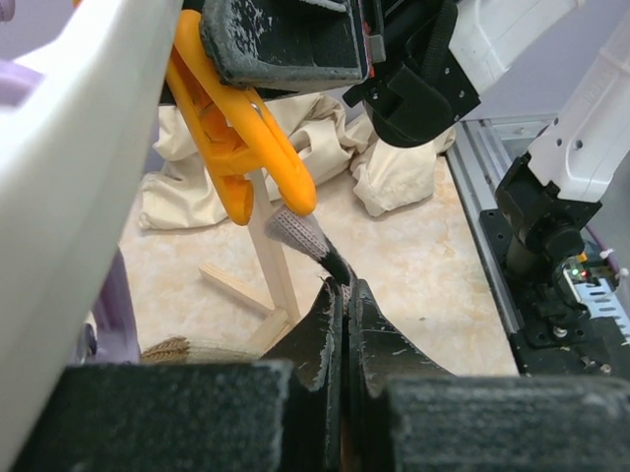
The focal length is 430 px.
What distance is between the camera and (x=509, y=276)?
18.67 inches

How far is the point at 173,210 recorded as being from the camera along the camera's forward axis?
0.595m

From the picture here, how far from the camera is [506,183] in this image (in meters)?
0.406

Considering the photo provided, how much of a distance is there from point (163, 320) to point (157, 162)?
0.305 m

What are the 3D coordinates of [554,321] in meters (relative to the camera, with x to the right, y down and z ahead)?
(0.254, 0.090, 0.429)

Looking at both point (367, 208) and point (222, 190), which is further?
point (367, 208)

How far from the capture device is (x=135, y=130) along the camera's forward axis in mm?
65

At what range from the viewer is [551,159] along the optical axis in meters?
0.354

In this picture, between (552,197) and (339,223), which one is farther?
(339,223)

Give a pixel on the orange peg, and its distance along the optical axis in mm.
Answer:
(237, 147), 110 mm

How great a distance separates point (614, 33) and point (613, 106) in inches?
2.10

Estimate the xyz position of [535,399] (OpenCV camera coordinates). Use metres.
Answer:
(0.017, 0.013, 0.031)

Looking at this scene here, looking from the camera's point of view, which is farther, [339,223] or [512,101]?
[512,101]

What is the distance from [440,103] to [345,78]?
125 millimetres

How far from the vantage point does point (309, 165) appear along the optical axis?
22.41 inches

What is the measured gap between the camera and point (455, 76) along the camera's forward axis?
0.246 m

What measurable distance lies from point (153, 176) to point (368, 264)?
0.341 metres

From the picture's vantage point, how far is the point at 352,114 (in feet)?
2.245
